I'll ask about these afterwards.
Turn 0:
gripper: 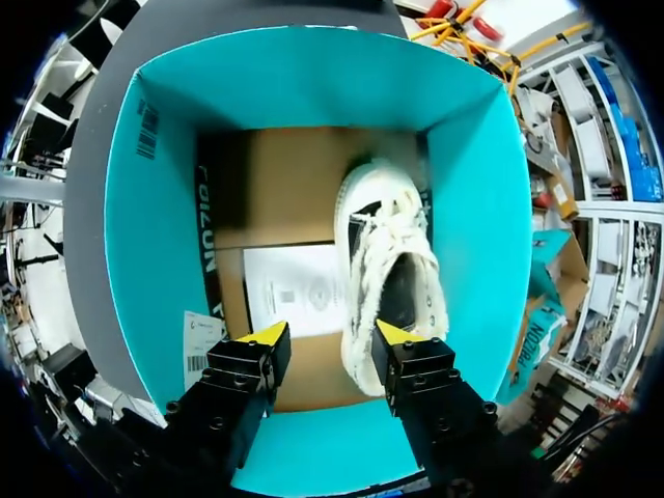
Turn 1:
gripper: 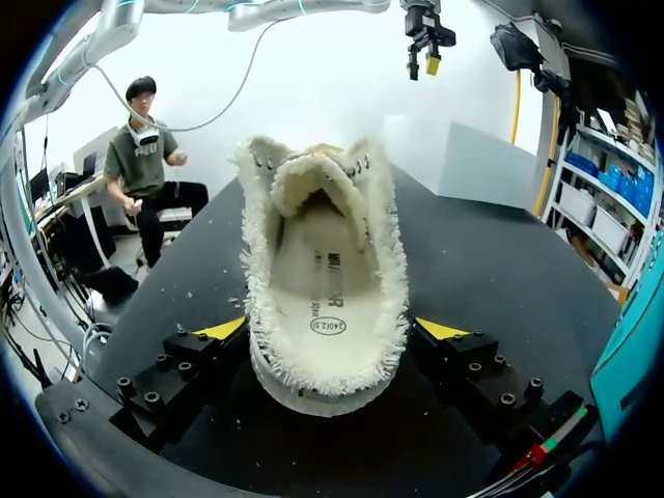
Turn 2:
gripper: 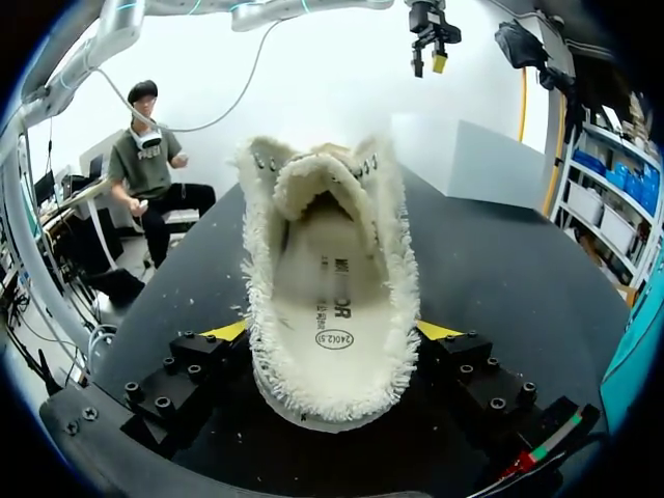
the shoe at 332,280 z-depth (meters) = 0.129
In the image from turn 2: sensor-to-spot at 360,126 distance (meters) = 1.288
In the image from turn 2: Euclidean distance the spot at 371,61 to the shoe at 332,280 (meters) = 1.531
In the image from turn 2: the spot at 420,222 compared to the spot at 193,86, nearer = spot at 420,222
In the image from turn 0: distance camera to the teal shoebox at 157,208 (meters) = 0.124
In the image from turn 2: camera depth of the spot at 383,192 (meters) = 0.104
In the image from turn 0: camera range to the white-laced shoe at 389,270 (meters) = 0.165
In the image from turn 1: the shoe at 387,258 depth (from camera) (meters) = 0.096
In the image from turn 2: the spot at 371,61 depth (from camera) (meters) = 1.031
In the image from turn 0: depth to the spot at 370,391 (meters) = 0.211
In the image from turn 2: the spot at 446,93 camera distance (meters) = 1.129
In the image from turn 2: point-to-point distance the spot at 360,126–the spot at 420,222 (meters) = 1.288
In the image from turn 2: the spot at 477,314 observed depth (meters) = 0.130
